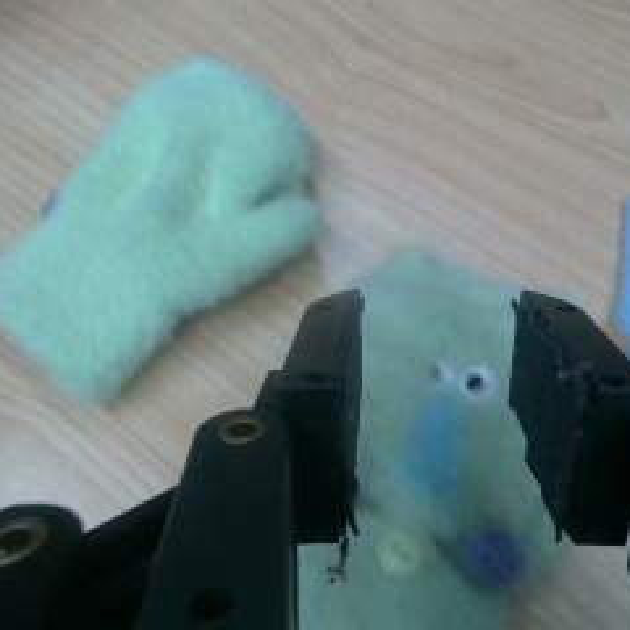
1. Is the face-decorated green mitten at x=455, y=544 nearer to the camera than the plain green mitten at x=179, y=213, or the other way round?
The face-decorated green mitten
2. Actual length of the plain green mitten at x=179, y=213, please.
About 10.7 centimeters
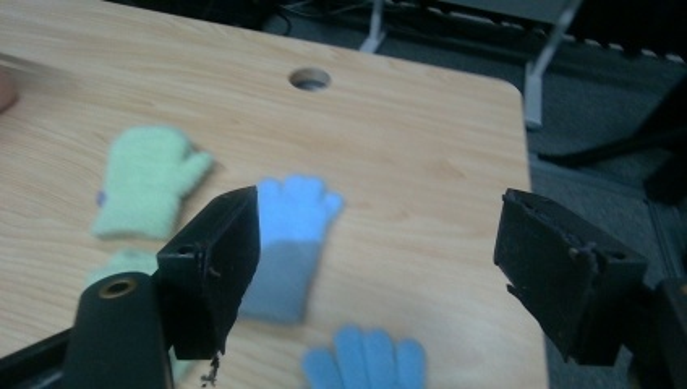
3. Is the glove at x=378, y=365 nearer to the camera than the plain green mitten at x=156, y=172, or the other way round?
The glove
